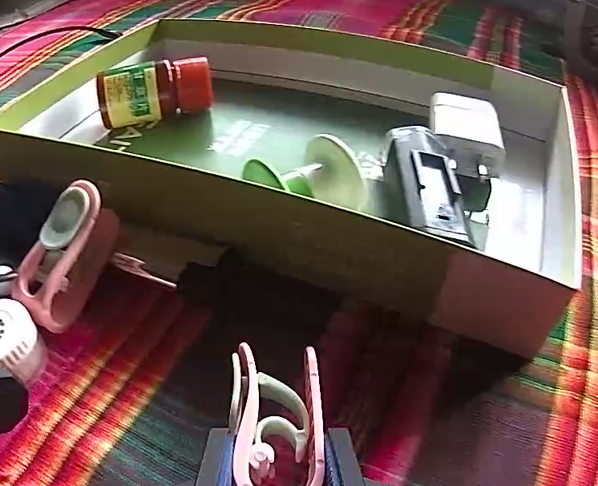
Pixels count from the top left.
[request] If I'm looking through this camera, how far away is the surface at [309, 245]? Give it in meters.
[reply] Approximately 0.152 m.
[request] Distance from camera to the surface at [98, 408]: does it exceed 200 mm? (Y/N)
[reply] N.
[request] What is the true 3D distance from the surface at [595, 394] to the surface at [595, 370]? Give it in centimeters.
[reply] Approximately 1.0 cm.
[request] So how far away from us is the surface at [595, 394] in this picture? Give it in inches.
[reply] Approximately 5.2 in.
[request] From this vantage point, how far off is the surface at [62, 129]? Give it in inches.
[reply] Approximately 9.4 in.
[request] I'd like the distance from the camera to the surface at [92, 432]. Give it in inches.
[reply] Approximately 5.0 in.
